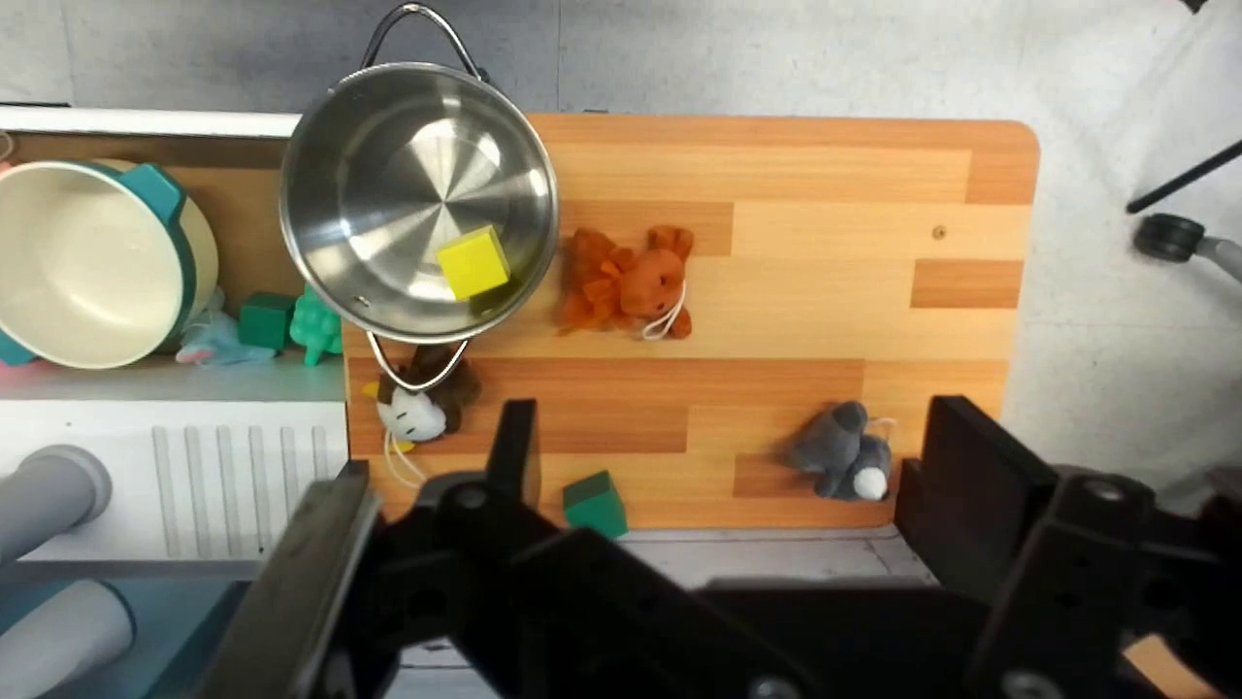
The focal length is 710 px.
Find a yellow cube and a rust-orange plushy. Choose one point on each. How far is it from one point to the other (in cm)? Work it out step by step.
Yellow cube: pixel (473, 262), depth ~ 38.2 cm
Rust-orange plushy: pixel (636, 282), depth ~ 39.3 cm
Difference across the image ~ 8.8 cm
Depth difference = 39.3 - 38.2 = 1.1 cm
Straight-line distance = sqrt(difference across the image**2 + depth difference**2) = sqrt(8.8**2 + 1.1**2) = 8.9 cm
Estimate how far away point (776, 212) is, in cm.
41.2
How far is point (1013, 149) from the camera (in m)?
0.407
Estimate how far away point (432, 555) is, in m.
0.110
